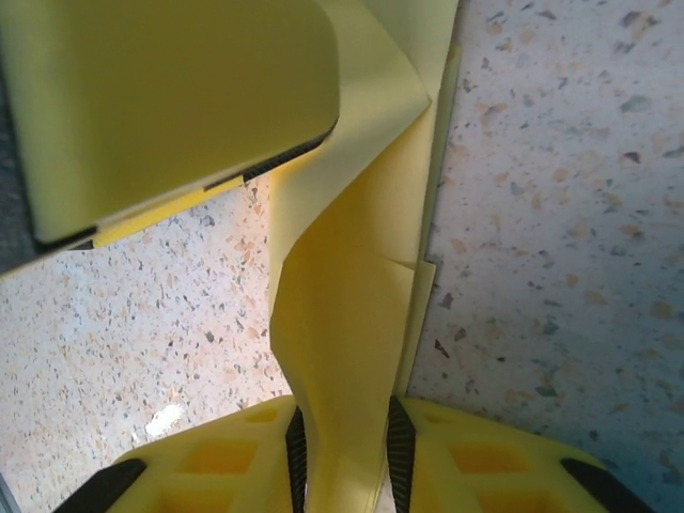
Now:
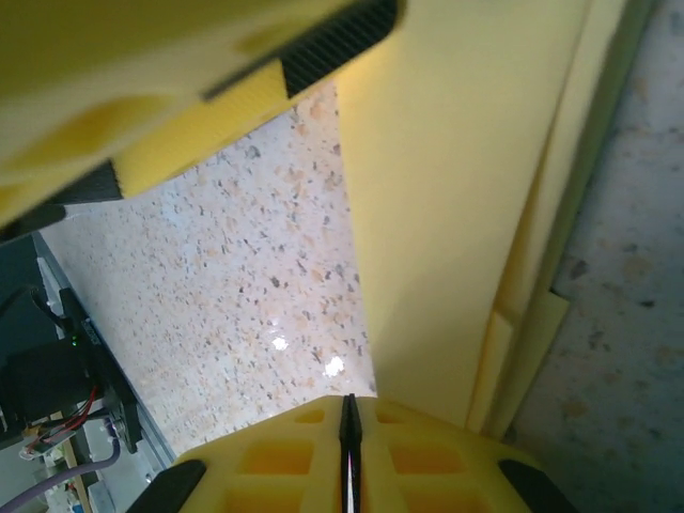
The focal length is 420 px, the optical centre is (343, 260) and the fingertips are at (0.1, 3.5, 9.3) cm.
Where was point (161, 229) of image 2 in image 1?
[86, 279]
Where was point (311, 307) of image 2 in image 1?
[243, 361]
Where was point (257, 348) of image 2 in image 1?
[177, 403]
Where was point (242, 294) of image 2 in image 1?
[170, 348]
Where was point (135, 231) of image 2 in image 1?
[50, 278]
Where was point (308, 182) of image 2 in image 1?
[257, 252]
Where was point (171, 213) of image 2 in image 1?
[103, 264]
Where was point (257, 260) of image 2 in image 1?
[193, 316]
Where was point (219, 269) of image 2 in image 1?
[149, 323]
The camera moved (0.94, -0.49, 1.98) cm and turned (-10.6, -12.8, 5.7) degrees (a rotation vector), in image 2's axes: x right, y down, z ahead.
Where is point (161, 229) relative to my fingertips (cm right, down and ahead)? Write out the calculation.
In image 1: (86, 279)
Lens distortion: small
With the camera's turn undone = (86, 279) rotated by (10.6, 12.8, -5.7) degrees = (200, 221)
Shift in x = 200 - 161 = 39 px
Pixels from centre = 200 - 343 = -143 px
Depth = (focal length × move right - pixels from centre × move ahead) / shift = (420 × 0.94 - (-143) × 1.98) / 39 = (394.8 - (-283.14)) / 39 = 677.94 / 39 = 17.4 cm
Right of the camera = (x - centre x) × depth / focal length = (161 - 343) × 17.4 / 420 = -7.5 cm
Down from the camera = (y - centre y) × depth / focal length = (229 - 260) × 17.4 / 420 = -1.3 cm
Offset = (right, down, depth) - fingertips = (-7.5, -1.3, 17.4) - (0.1, 3.5, 9.3) = (-7.6, -4.8, 8.1) cm
Would closing now pinch that exact spot? no
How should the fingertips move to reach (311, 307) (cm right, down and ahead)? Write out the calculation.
In image 1: (243, 361)
Lens distortion: small
With the camera's turn undone = (243, 361) rotated by (10.6, 12.8, -5.7) degrees = (346, 284)
Shift in x = 346 - 311 = 35 px
Pixels from centre = 346 - 343 = 3 px
Depth = (focal length × move right - pixels from centre × move ahead) / shift = (420 × 0.94 - 3 × 1.98) / 35 = (394.8 - 5.94) / 35 = 388.86 / 35 = 11.1 cm
Right of the camera = (x - centre x) × depth / focal length = (311 - 343) × 11.1 / 420 = -0.8 cm
Down from the camera = (y - centre y) × depth / focal length = (307 - 260) × 11.1 / 420 = 1.2 cm
Offset = (right, down, depth) - fingertips = (-0.8, 1.2, 11.1) - (0.1, 3.5, 9.3) = (-0.9, -2.3, 1.8) cm
Would closing now pinch that exact spot? no
